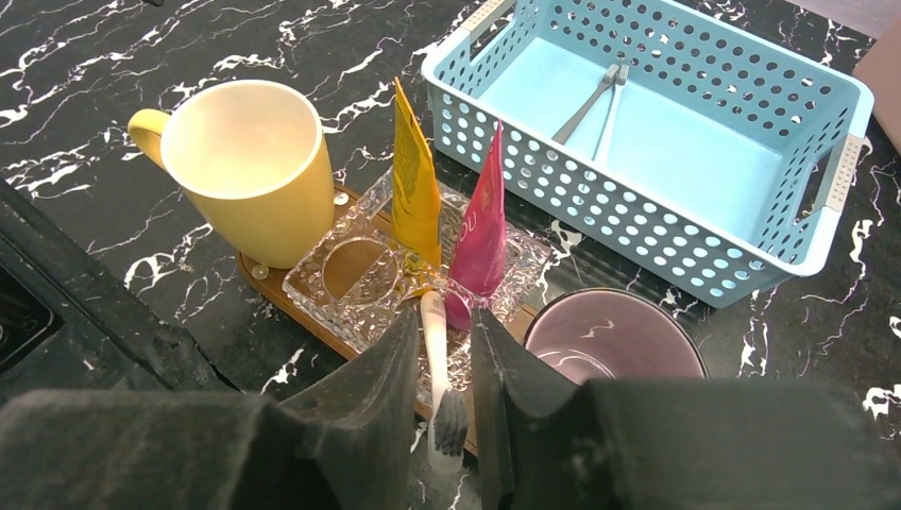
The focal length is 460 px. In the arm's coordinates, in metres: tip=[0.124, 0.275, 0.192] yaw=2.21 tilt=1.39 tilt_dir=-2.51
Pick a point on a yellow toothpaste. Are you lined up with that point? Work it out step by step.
Yellow toothpaste: pixel (418, 196)
Spot straight below the gripper: (428, 360)
Gap right in the picture ≈ -0.005 m
Gap up in the picture ≈ 0.066 m
Picture right, in the arm's axes = (cos(yaw), sin(yaw)) = (cos(2.21), sin(2.21)) = (-0.597, 0.803)
Picture up, in the arm's axes = (-sin(yaw), cos(yaw)) = (-0.803, -0.597)
Move = gap right × picture right + gap up × picture up = -0.005 × (-0.597, 0.803) + 0.066 × (-0.803, -0.597) = (-0.050, -0.043) m
Target = tip + move = (0.124, 0.275) + (-0.050, -0.043) = (0.074, 0.232) m
Distance to move = √((-0.050)² + (-0.043)²) = 0.066 m
Lined up (within 0.02 m)? 0.066 ≥ 0.02, so no
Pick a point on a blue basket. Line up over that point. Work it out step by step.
Blue basket: pixel (736, 114)
Spot straight below the gripper: (428, 360)
Gap right in the picture ≈ 0.283 m
Gap up in the picture ≈ 0.265 m
Picture right, in the arm's axes = (cos(yaw), sin(yaw)) = (cos(2.21), sin(2.21)) = (-0.597, 0.803)
Picture up, in the arm's axes = (-sin(yaw), cos(yaw)) = (-0.803, -0.597)
Move = gap right × picture right + gap up × picture up = 0.283 × (-0.597, 0.803) + 0.265 × (-0.803, -0.597) = (-0.382, 0.069) m
Target = tip + move = (0.124, 0.275) + (-0.382, 0.069) = (-0.258, 0.344) m
Distance to move = √((-0.382)² + 0.069²) = 0.388 m
Lined up to begin with (within 0.02 m)? 0.388 ≥ 0.02, so no
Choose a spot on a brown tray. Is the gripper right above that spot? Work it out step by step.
Brown tray: pixel (267, 286)
Spot straight below the gripper: (428, 360)
Gap right in the picture ≈ -0.110 m
Gap up in the picture ≈ 0.082 m
Picture right, in the arm's axes = (cos(yaw), sin(yaw)) = (cos(2.21), sin(2.21)) = (-0.597, 0.803)
Picture up, in the arm's axes = (-sin(yaw), cos(yaw)) = (-0.803, -0.597)
Move = gap right × picture right + gap up × picture up = -0.110 × (-0.597, 0.803) + 0.082 × (-0.803, -0.597) = (0.000, -0.137) m
Target = tip + move = (0.124, 0.275) + (0.000, -0.137) = (0.124, 0.138) m
Distance to move = √(0.000² + (-0.137)²) = 0.137 m
Lined up (within 0.02 m)? 0.137 ≥ 0.02, so no
